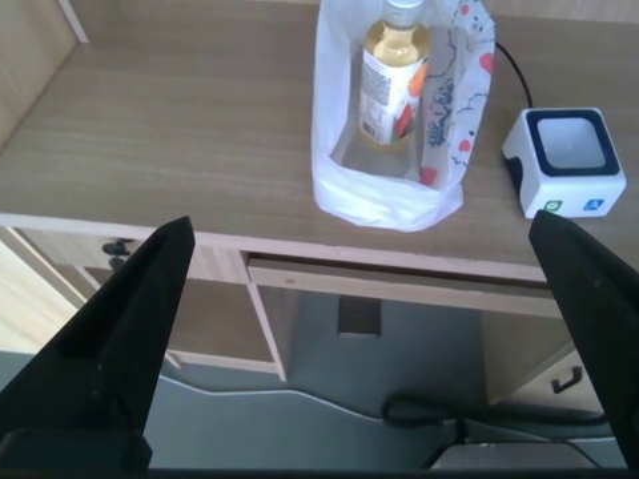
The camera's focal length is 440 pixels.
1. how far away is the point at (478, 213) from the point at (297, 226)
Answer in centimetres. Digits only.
19.5
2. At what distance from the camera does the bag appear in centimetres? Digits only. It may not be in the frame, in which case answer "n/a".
39.0
